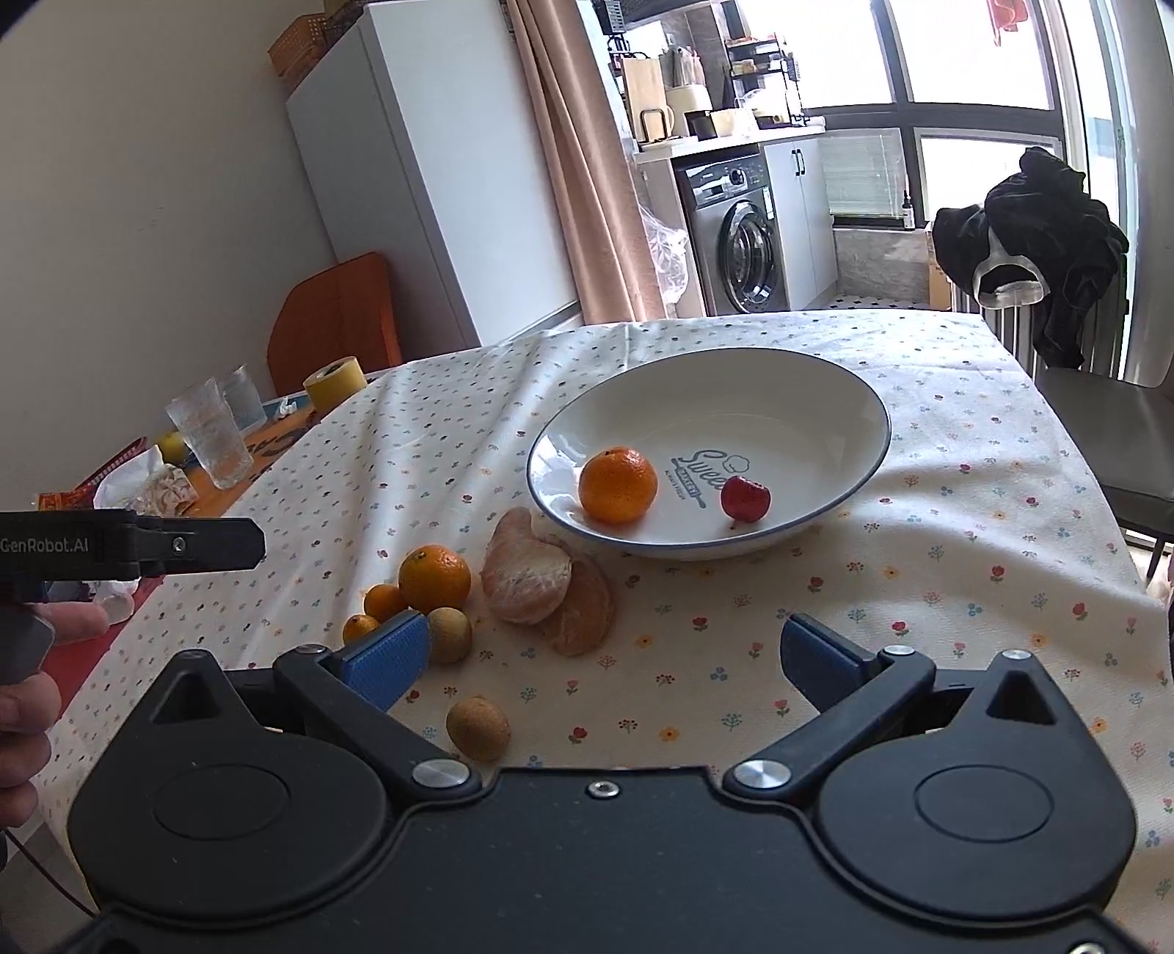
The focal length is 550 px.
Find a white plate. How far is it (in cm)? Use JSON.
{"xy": [792, 422], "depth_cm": 33.2}
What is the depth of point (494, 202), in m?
1.09
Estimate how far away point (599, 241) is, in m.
1.26
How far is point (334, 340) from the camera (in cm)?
118.8
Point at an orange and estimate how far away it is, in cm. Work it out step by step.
Pixel: (617, 481)
Edges: (578, 485), (657, 485)
Span in the image = 657 − 578 = 79 px
Actual span ≈ 4.3 cm
Depth = focal length × actual span / span in the image = 550 × 4.3 / 79 = 29.9 cm
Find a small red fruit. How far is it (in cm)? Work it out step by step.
Pixel: (743, 498)
Edges: (721, 492), (767, 511)
Span in the image = √((767 − 721)² + (511 − 492)²) = 50 px
Actual span ≈ 2.5 cm
Depth = focal length × actual span / span in the image = 550 × 2.5 / 50 = 27.5 cm
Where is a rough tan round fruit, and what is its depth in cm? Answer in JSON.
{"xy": [478, 726], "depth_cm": 19.6}
